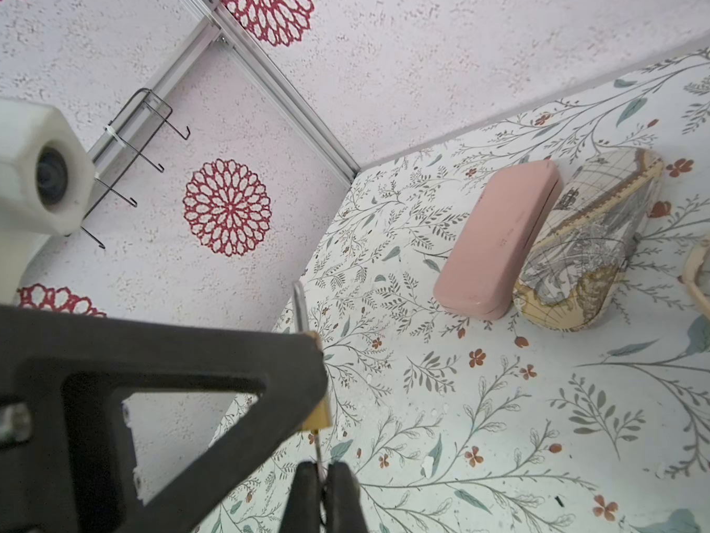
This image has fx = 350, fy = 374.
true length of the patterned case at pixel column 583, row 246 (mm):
157
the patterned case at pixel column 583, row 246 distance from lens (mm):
265
